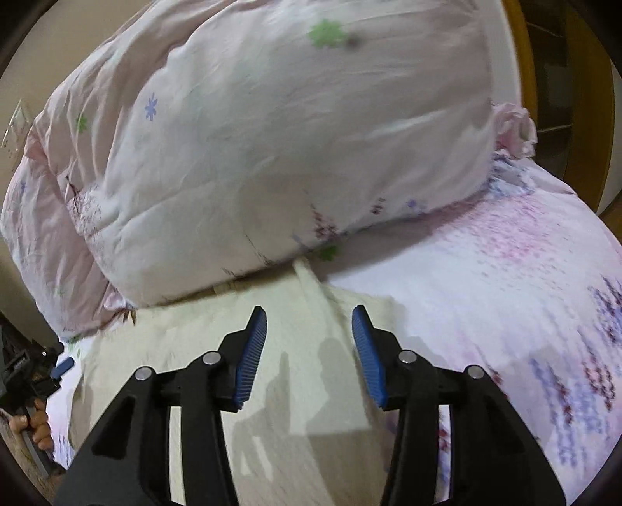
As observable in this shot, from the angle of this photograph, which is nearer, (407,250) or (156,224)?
(156,224)

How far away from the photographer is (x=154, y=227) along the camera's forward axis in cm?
17.3

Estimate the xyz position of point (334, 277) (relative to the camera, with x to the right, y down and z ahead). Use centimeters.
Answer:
(2.5, 2.1, 22.4)

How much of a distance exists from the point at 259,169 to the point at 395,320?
149 millimetres

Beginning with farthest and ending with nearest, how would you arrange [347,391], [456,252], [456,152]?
[456,252]
[456,152]
[347,391]

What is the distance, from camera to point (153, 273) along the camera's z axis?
0.21m

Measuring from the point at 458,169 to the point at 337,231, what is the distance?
0.13m

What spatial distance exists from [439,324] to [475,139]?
0.17 metres

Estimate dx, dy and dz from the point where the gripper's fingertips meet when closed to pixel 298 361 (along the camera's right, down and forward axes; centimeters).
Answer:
(-0.9, 4.3, 3.7)

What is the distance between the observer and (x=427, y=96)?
0.416ft

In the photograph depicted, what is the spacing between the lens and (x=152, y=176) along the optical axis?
15.0cm

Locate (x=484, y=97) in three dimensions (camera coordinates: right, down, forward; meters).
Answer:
(0.171, -0.153, 0.145)

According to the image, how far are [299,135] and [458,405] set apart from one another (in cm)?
15.8

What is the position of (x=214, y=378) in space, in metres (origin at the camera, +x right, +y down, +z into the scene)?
(-0.032, 0.042, 0.070)

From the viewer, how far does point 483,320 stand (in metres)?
0.14

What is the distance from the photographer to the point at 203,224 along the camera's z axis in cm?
17.3

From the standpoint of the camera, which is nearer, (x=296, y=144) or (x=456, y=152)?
(x=296, y=144)

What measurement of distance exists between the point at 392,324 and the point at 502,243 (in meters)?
0.14

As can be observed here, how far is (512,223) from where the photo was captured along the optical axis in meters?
0.18

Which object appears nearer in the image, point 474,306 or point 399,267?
point 474,306

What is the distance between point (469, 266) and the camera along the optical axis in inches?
6.90

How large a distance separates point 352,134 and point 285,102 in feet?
0.15

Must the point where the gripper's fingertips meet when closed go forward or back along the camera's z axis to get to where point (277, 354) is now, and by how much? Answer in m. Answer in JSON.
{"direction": "forward", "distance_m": 0.046}

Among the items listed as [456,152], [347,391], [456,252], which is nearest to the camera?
[347,391]

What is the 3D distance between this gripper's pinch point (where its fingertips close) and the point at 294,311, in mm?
72

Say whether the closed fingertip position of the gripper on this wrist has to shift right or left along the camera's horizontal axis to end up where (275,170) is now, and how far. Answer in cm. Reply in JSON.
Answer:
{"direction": "left", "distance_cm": 2.3}

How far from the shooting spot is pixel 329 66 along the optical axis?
0.11 meters
